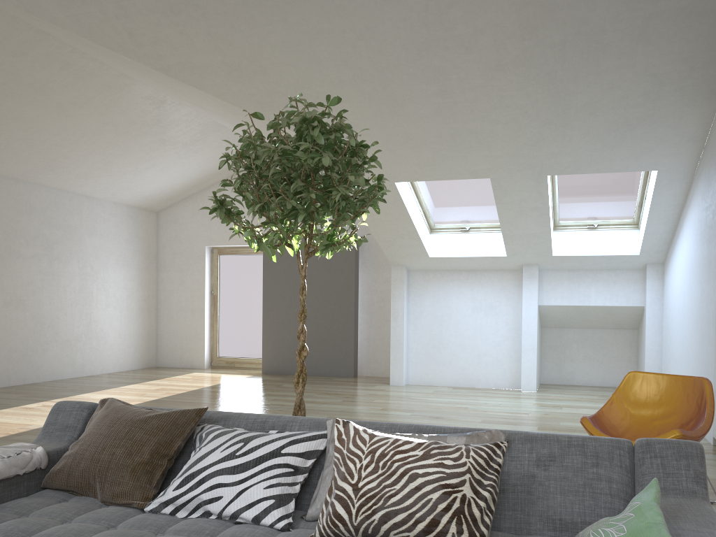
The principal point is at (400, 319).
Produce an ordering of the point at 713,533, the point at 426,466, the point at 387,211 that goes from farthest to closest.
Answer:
the point at 387,211 → the point at 426,466 → the point at 713,533

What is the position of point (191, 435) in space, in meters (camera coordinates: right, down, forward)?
(-0.80, 0.45, 2.38)

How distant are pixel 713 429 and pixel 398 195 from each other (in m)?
3.99

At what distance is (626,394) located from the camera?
3938 millimetres

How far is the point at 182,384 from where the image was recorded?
8.64 metres

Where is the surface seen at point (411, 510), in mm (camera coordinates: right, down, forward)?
(29, 527, 1721)

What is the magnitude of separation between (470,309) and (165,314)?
5700 millimetres

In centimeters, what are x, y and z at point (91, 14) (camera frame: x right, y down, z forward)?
(-248, -245, 498)

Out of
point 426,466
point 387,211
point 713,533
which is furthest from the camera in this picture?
point 387,211

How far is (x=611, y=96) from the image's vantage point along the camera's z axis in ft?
17.0

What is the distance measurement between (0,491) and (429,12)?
408 centimetres

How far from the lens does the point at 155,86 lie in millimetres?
7022

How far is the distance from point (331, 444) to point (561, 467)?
772mm

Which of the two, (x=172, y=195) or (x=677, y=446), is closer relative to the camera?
(x=677, y=446)

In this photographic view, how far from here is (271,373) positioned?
10.2 meters

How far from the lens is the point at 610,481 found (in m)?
1.96

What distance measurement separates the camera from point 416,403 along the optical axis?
285 inches

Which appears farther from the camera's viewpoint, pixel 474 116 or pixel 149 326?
pixel 149 326

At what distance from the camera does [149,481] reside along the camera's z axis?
2162mm

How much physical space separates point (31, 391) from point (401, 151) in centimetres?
551

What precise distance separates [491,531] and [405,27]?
404 cm

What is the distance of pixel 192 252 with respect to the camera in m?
10.9

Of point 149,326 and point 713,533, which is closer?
point 713,533
